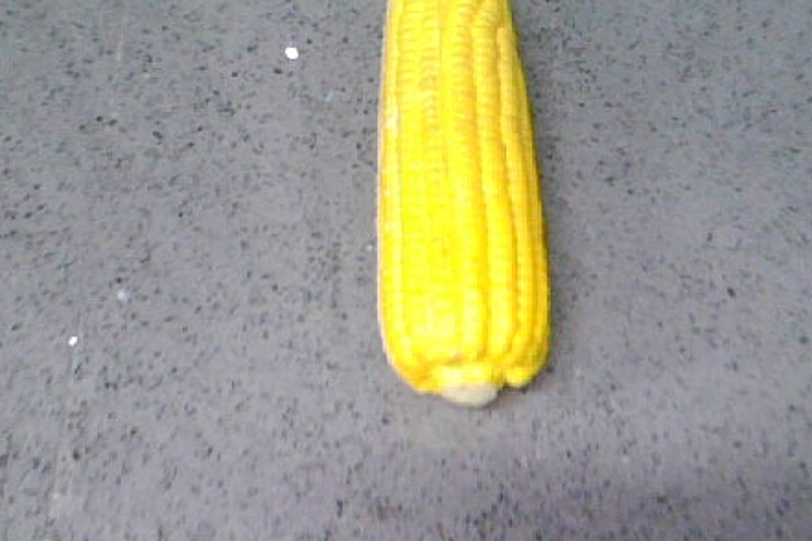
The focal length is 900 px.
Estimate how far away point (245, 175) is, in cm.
32.0
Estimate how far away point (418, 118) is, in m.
0.28
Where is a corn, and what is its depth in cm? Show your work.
Position in the image: (461, 223)
Endpoints: (378, 194), (538, 194)
Span in pixels = 538 - 378 = 160 px
Real span ≈ 4.9 cm
Distance from the camera = focal length * real span / span in pixels = 900 * 4.9 / 160 = 27.6 cm
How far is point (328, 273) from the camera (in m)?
0.31
